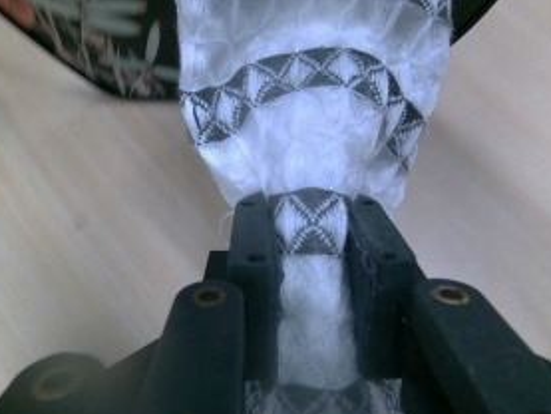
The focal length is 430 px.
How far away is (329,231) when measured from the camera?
0.088 m

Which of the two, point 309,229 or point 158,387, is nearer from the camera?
point 158,387

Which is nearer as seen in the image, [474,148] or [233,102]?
[233,102]

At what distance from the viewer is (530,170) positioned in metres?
0.184

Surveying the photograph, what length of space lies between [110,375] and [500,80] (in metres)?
0.202

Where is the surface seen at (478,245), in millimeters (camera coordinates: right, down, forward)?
(81, 15, 174)

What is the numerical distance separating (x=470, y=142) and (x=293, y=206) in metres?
0.130

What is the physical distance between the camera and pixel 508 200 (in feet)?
0.590

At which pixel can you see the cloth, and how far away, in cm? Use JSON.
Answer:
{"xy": [313, 92], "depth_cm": 9.8}

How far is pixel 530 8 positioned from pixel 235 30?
0.178m

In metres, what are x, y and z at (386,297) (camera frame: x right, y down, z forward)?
(0.020, 0.016, 0.077)

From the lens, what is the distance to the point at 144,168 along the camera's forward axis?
7.15 inches

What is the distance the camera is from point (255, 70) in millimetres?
105

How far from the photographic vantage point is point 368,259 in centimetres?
7.8

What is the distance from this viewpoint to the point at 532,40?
0.668 feet

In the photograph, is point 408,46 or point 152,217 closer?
point 408,46

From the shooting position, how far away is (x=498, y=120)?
0.626 feet

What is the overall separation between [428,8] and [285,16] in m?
0.033

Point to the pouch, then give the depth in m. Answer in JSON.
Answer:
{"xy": [92, 32], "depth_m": 0.153}
